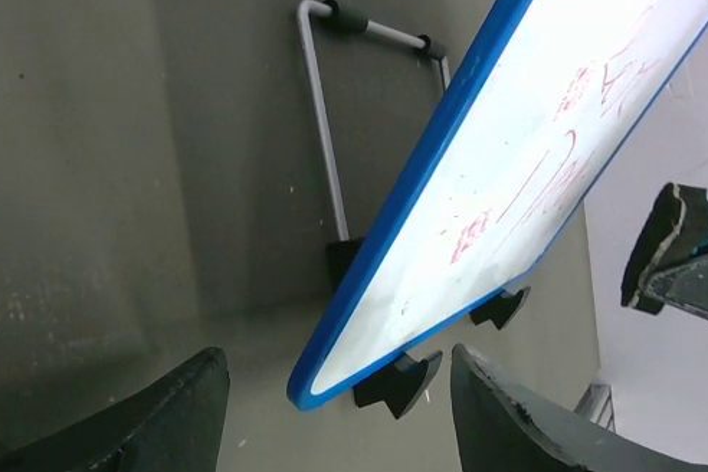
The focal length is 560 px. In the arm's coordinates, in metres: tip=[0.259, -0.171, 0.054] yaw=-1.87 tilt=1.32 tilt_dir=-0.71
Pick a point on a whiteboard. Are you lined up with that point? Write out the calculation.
Whiteboard: pixel (592, 23)
Going straight down, the gripper lands at: (320, 360)
Error right in the image ≈ 0.029 m
Error up in the image ≈ 0.092 m
Image right, in the arm's axes = (cos(yaw), sin(yaw)) = (cos(-1.87), sin(-1.87)) = (-0.295, -0.956)
Image up, in the arm's axes = (-sin(yaw), cos(yaw)) = (0.956, -0.295)
Move = error right × image right + error up × image up = 0.029 × (-0.295, -0.956) + 0.092 × (0.956, -0.295) = (0.079, -0.055) m
Goal = tip + move = (0.259, -0.171) + (0.079, -0.055) = (0.338, -0.226) m
Length of the move = √(0.079² + (-0.055)²) = 0.096 m
Lined up (within 0.02 m)? 0.096 ≥ 0.02, so no
